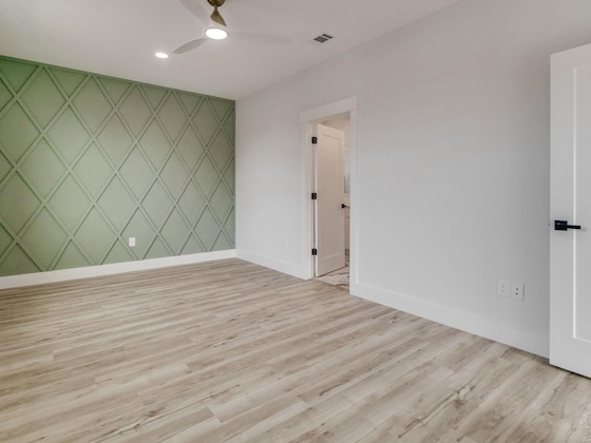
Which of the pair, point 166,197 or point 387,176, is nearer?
point 387,176

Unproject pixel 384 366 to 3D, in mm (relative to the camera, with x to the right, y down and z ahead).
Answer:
(570, 927, 2103)

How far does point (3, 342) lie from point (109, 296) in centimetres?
112

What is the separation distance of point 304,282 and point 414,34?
2.89 metres

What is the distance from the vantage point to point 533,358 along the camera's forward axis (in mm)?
2188

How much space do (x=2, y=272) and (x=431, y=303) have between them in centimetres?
469

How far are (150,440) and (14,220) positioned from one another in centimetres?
375

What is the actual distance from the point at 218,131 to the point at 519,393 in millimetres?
5043

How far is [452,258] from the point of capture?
2730 mm

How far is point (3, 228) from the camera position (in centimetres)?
388

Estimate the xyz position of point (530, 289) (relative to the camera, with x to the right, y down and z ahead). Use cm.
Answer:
(164, 48, 228)

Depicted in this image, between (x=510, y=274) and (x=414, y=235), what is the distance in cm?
83

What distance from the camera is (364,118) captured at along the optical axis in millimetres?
3405

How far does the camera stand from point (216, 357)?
225cm

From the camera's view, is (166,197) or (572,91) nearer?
(572,91)

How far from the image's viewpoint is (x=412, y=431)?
4.98 ft

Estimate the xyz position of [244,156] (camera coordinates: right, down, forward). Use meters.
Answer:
(-0.83, -1.06, 5.44)

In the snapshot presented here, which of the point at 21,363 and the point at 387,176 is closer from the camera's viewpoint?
the point at 21,363

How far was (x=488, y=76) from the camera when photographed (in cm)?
247

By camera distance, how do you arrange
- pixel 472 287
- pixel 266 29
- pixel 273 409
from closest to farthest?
pixel 273 409 → pixel 472 287 → pixel 266 29

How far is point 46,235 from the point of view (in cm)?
414

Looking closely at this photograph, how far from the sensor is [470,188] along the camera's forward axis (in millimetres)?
2597

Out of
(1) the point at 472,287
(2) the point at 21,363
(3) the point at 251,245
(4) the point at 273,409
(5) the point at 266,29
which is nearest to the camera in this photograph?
(4) the point at 273,409
